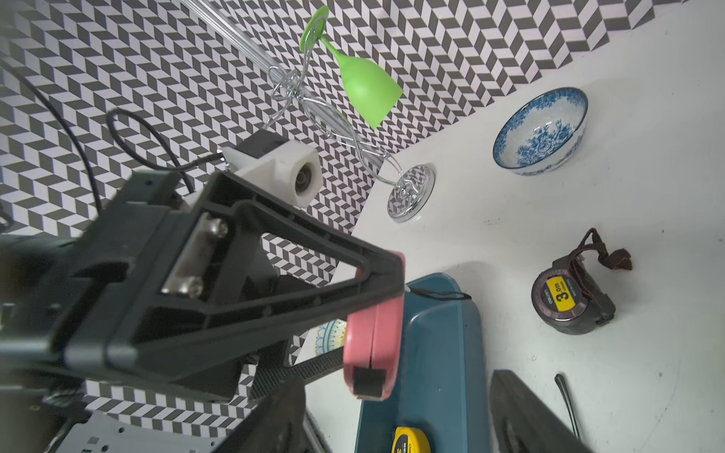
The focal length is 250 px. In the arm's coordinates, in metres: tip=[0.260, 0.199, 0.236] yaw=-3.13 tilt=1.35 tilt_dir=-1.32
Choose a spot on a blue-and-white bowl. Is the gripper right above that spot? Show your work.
Blue-and-white bowl: pixel (542, 129)
Going straight down, the gripper lands at: (587, 451)
Offset right in the picture ≈ 0.119 m (measured in the arm's xy plane; from this camera angle, the point appears left of the landing spot)
Offset up in the picture ≈ 0.341 m
Picture right, in the arm's axes = (cos(yaw), sin(yaw)) = (cos(-3.13), sin(-3.13)) = (-1.000, -0.012)
Picture up, in the arm's axes = (-sin(yaw), cos(yaw)) = (0.012, -1.000)
Move = offset right × picture right + offset up × picture up = 0.119 × (-1.000, -0.012) + 0.341 × (0.012, -1.000) = (-0.115, -0.342) m
New position = tip + move = (0.260, 0.199) + (-0.115, -0.342) = (0.145, -0.143) m
Length of the move = √((-0.115)² + (-0.342)²) = 0.361 m
Lined up (within 0.02 m)? 0.361 ≥ 0.02, so no
